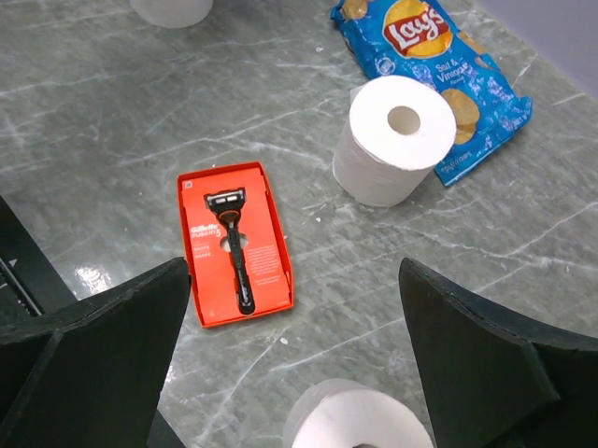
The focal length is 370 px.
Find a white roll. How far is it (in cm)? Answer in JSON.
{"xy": [399, 131], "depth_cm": 39.1}
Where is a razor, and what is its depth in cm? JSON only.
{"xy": [225, 204], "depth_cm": 41.2}
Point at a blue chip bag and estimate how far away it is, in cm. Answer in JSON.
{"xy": [407, 37], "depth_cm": 49.0}
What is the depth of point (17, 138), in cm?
43.2
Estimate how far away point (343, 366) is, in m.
0.385
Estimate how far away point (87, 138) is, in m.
0.441
